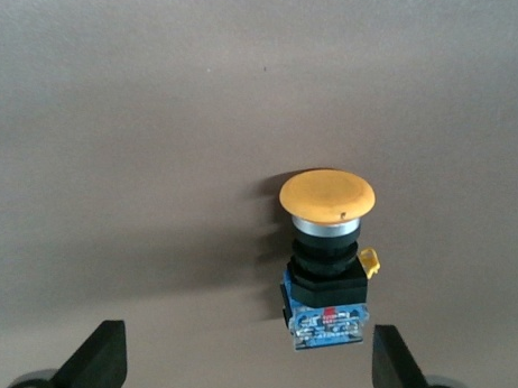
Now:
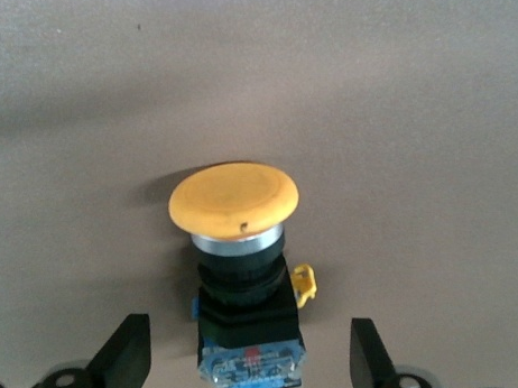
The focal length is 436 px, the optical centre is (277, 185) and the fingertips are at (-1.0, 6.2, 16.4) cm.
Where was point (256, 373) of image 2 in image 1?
[330, 329]
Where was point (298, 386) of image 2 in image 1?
[360, 341]
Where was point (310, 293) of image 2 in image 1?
[374, 269]
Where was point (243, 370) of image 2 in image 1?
[322, 326]
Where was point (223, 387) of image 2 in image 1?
[304, 339]
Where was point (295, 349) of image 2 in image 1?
[361, 311]
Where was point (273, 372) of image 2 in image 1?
[343, 329]
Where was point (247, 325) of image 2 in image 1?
[328, 290]
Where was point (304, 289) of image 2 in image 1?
[370, 266]
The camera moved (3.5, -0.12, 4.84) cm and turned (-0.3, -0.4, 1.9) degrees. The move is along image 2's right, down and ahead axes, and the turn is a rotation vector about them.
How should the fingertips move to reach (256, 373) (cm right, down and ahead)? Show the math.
Same point in image 1: (330, 329)
Lens distortion: small
With the camera's turn undone = (330, 329) rotated by (0.3, 0.4, -1.9) degrees = (338, 325)
Parallax in x = 338 - 256 = 82 px
Pixels from centre = 338 - 277 = 61 px
Depth = (focal length * move right - pixels from centre * move ahead) / parallax = (436 * 3.5 - 61 * 4.84) / 82 = (1526 - 295.24) / 82 = 1230.76 / 82 = 15.0 cm
Right of the camera = (x - centre x) * depth / focal length = (256 - 277) * 15.0 / 436 = -0.7 cm
Down from the camera = (y - centre y) * depth / focal length = (373 - 185) * 15.0 / 436 = 6.5 cm
Offset = (right, down, depth) - fingertips = (-0.7, 6.5, 15.0) - (-1.0, 6.2, 16.4) = (0.3, 0.3, -1.4) cm
Would closing now pinch that exact spot? yes
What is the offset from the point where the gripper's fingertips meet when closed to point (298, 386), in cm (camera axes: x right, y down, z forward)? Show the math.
Same point in image 1: (360, 341)
Lens distortion: small
With the camera's turn undone = (360, 341) rotated by (0.3, 0.4, -1.9) degrees = (368, 336)
Parallax in x = 368 - 298 = 70 px
Pixels from centre = 368 - 277 = 91 px
Depth = (focal length * move right - pixels from centre * move ahead) / parallax = (436 * 3.5 - 91 * 4.84) / 70 = (1526 - 440.44) / 70 = 1085.56 / 70 = 15.5 cm
Right of the camera = (x - centre x) * depth / focal length = (298 - 277) * 15.5 / 436 = 0.7 cm
Down from the camera = (y - centre y) * depth / focal length = (386 - 185) * 15.5 / 436 = 7.1 cm
Offset = (right, down, depth) - fingertips = (0.7, 7.1, 15.5) - (-1.0, 6.2, 16.4) = (1.7, 0.9, -0.9) cm
Would closing now pinch that exact spot? yes
